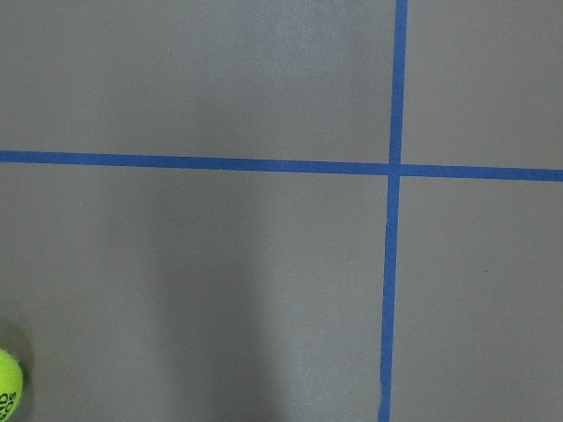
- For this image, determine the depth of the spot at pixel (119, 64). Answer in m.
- 0.368 m
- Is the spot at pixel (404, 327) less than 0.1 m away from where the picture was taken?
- no
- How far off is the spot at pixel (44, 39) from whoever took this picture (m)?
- 0.369 m
